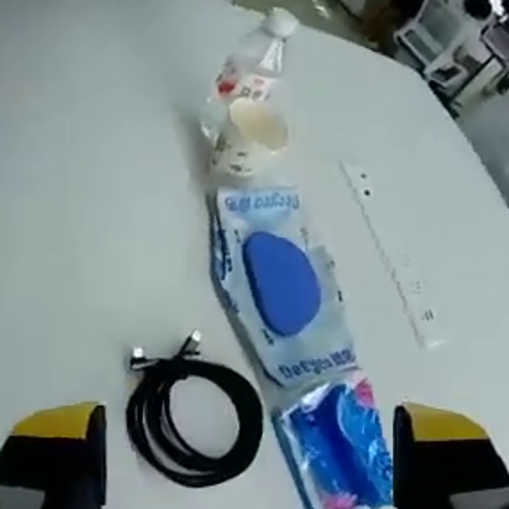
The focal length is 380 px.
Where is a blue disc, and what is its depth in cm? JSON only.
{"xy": [283, 277], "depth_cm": 37.2}
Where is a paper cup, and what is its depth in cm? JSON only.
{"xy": [254, 134], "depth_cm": 36.8}
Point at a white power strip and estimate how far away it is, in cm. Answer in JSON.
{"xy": [422, 309], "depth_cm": 45.6}
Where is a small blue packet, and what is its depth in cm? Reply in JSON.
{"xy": [331, 434], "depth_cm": 29.7}
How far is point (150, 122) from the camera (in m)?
0.423
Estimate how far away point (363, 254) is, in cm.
46.0
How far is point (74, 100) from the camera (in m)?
0.391
